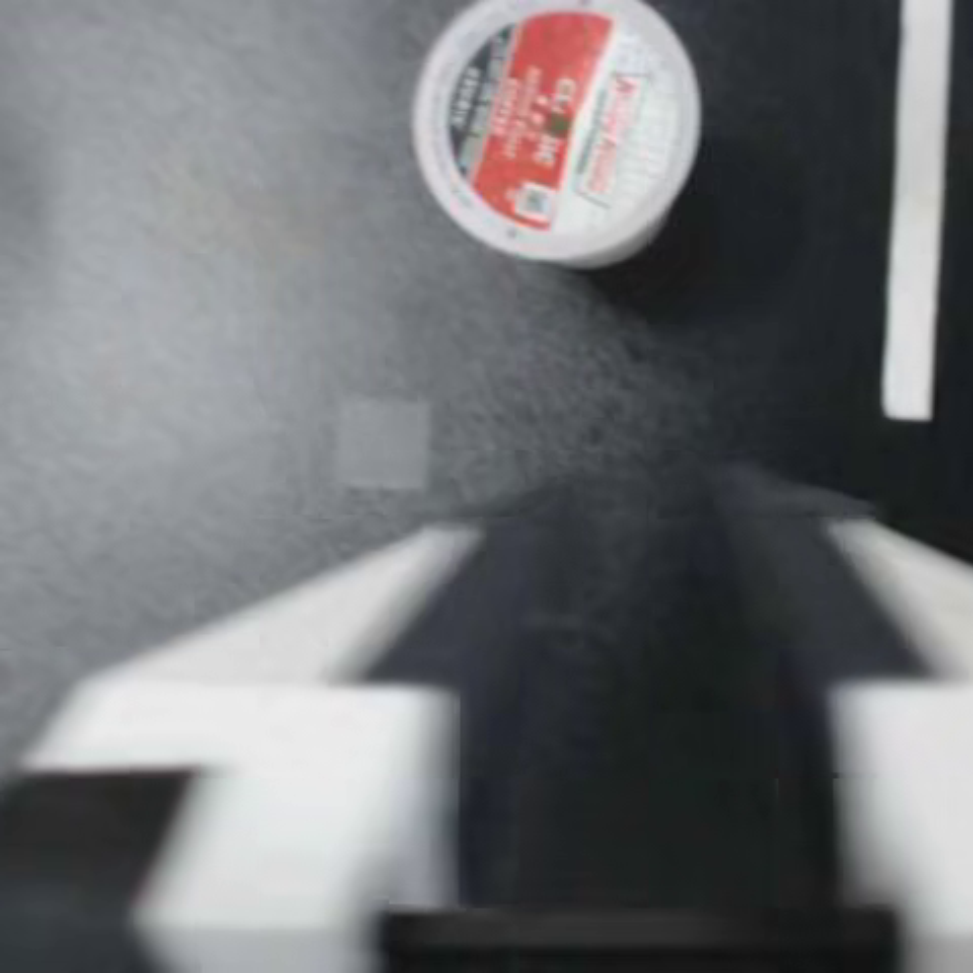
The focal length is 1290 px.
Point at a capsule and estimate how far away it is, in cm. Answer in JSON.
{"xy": [558, 126], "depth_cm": 22.7}
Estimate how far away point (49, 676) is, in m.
0.268
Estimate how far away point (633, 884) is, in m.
0.257
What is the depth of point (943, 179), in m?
0.255
